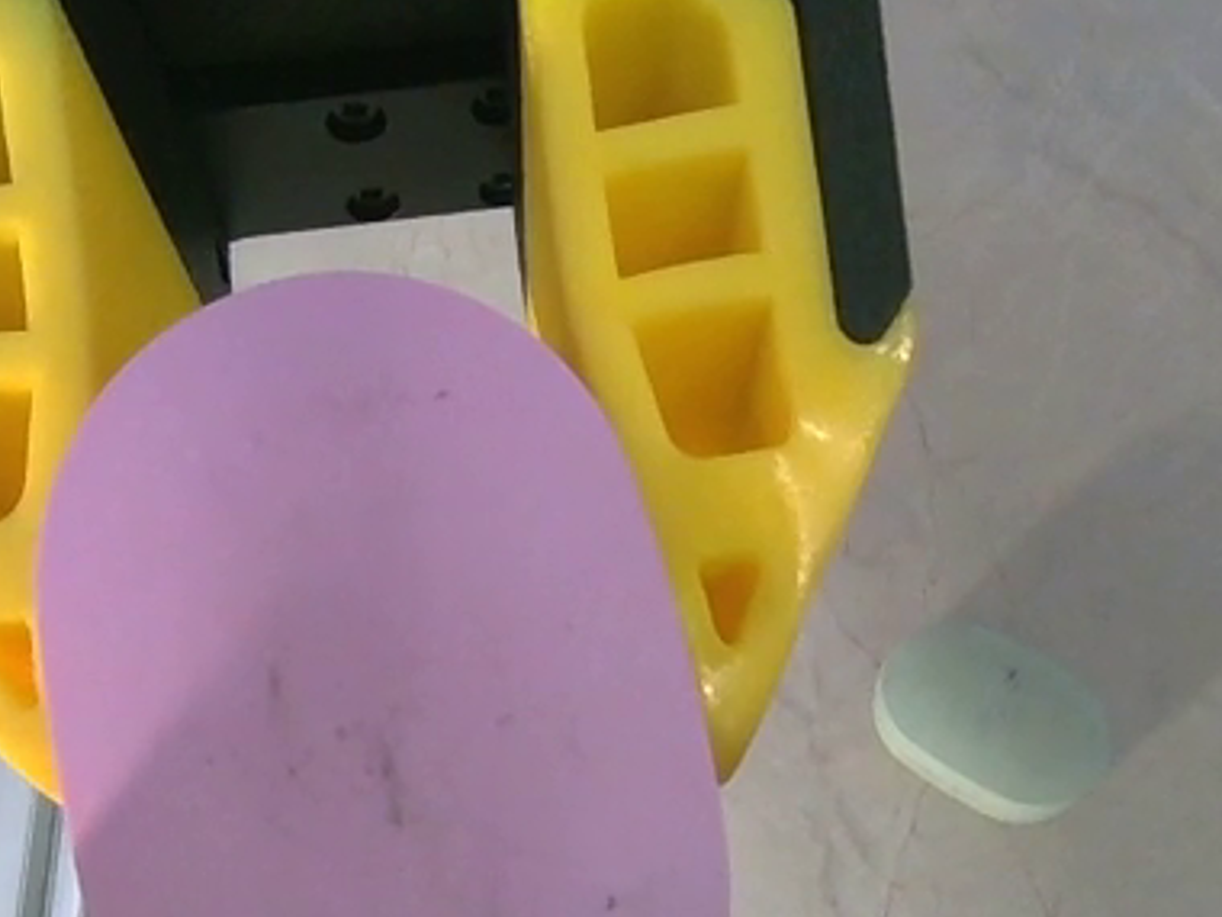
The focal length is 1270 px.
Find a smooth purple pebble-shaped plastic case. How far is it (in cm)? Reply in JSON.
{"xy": [381, 731], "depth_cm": 7.4}
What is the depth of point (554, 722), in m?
0.074
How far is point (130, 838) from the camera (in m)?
0.075
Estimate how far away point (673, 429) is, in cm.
10.0
